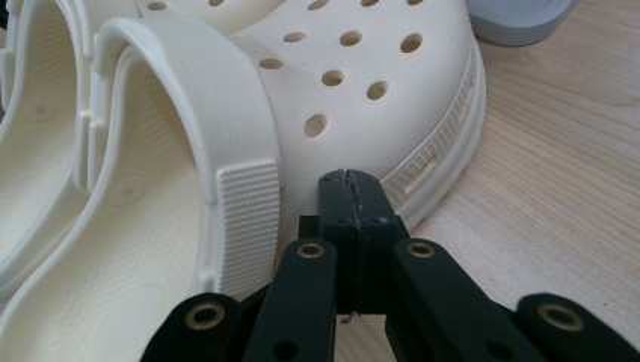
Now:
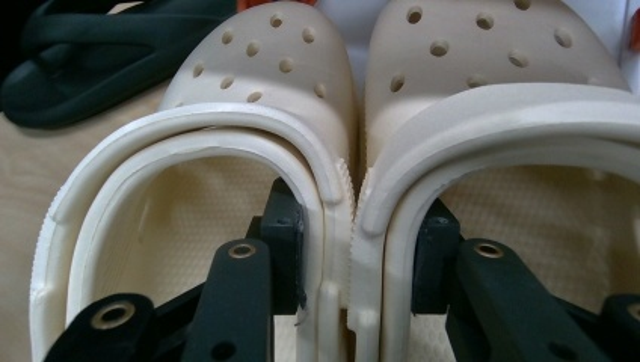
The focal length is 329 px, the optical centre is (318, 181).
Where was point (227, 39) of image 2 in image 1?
out of view
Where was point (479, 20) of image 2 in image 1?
out of view
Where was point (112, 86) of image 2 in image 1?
out of view
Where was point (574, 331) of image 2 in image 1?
on the gripper
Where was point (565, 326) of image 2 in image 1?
on the gripper
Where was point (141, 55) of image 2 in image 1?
out of view
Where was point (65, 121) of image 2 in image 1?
out of view
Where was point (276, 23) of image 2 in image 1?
out of view
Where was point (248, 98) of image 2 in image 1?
out of view
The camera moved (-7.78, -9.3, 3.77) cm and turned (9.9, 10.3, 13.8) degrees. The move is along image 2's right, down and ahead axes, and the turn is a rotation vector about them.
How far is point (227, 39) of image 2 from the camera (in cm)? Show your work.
Same point in image 1: out of view, so can't triangulate
Estimated depth ≈ 16.0 cm
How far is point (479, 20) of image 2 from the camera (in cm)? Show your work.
Same point in image 1: out of view, so can't triangulate
Estimated depth ≈ 11.1 cm
